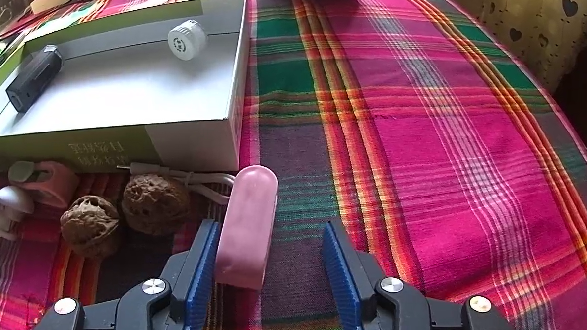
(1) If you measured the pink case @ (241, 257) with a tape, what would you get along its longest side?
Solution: Around 4.7 cm long.
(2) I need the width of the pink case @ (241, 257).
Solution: Somewhere near 1.8 cm.
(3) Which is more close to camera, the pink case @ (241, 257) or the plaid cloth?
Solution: The pink case, by the look of it.
